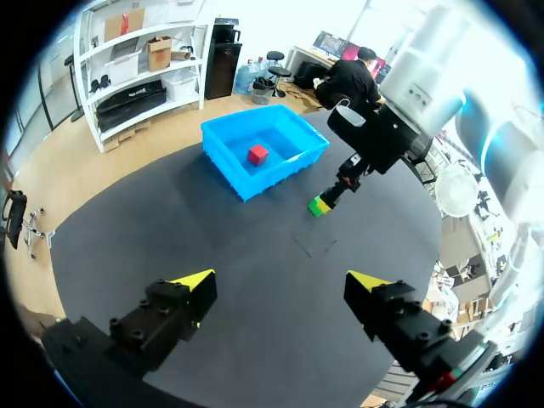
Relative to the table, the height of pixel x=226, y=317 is 0 millimeters.
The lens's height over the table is 277 millimeters.
